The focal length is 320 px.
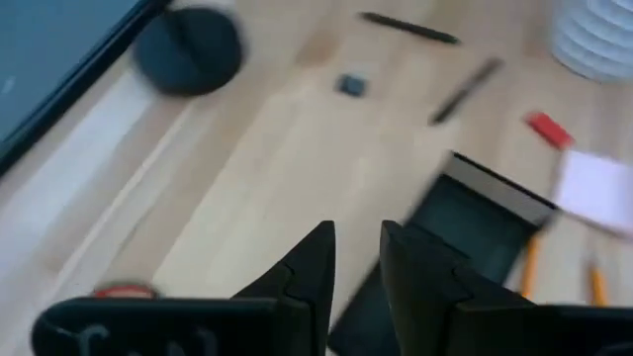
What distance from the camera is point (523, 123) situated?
15.10 inches

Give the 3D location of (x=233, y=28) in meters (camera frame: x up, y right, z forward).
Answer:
(0.214, -0.120, 0.447)

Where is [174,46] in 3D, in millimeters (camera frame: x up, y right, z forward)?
(181, -196, 431)

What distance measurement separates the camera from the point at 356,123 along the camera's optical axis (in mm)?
393

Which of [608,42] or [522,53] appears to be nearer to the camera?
[608,42]

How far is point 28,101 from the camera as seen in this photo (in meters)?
0.405

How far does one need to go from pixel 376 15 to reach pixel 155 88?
13.23 inches

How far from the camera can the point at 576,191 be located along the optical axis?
0.333 metres

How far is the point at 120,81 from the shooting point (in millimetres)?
437

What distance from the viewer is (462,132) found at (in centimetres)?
38.2

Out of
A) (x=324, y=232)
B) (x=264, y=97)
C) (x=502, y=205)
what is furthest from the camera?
(x=264, y=97)

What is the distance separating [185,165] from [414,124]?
0.910 feet

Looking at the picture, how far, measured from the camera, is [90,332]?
0.036 meters

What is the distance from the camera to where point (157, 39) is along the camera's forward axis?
43.9 cm

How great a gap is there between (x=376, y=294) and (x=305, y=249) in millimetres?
241

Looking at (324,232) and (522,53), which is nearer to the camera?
(324,232)

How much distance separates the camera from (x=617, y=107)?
388mm

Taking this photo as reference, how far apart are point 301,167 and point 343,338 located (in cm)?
18.1

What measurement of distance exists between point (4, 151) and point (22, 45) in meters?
0.144

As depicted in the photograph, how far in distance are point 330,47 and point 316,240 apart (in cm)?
42.3

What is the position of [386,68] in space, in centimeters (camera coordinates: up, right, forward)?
(15.2, 9.1, 43.4)

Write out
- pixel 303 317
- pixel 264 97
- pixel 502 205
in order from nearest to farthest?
pixel 303 317
pixel 502 205
pixel 264 97
